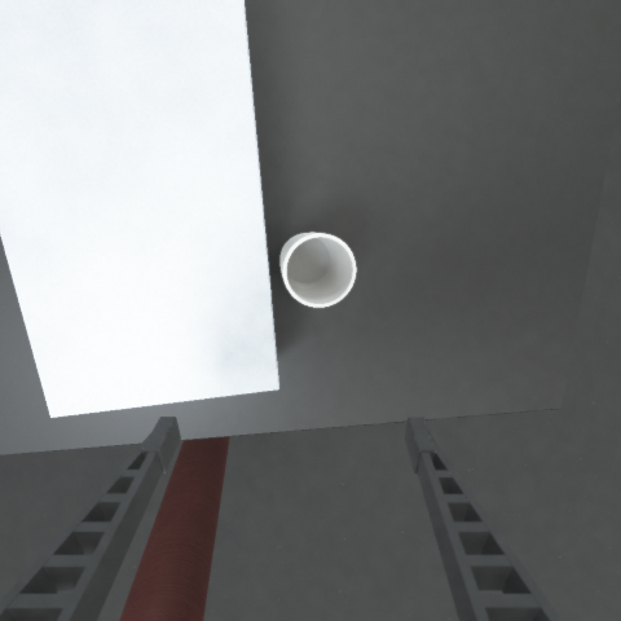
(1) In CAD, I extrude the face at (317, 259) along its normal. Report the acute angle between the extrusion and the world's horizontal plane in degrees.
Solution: ~90 degrees
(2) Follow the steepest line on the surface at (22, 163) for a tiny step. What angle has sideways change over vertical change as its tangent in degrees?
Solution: ~90 degrees
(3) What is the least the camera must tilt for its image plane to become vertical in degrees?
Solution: ~74 degrees
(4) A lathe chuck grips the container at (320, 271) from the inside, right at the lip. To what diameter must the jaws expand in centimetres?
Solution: ~3 cm
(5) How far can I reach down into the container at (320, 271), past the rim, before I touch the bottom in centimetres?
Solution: ~6 cm
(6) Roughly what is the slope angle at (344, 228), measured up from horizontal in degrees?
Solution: ~0 degrees
